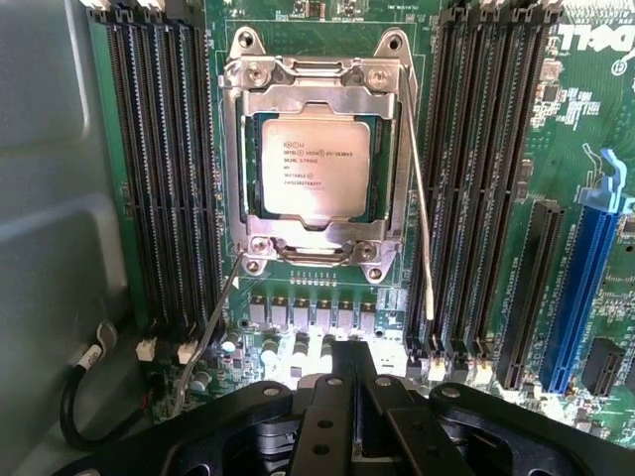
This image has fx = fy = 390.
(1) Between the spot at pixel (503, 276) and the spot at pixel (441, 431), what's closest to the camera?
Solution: The spot at pixel (441, 431)
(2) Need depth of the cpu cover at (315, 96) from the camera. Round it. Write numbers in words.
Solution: Fifteen centimetres
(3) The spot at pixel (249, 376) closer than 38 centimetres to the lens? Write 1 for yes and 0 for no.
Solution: 1
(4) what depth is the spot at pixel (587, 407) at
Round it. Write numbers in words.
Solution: Nineteen centimetres
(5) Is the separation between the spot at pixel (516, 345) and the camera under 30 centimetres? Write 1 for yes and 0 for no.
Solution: 1
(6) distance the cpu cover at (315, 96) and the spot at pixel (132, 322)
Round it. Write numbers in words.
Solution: Fourteen centimetres
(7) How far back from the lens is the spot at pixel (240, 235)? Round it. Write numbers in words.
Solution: Seventeen centimetres
